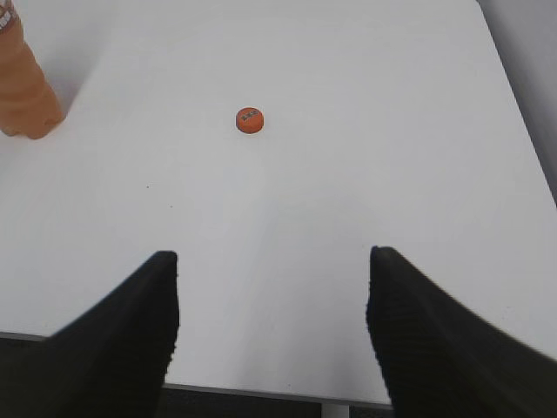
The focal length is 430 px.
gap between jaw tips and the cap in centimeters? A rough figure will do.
It's 35 centimetres.
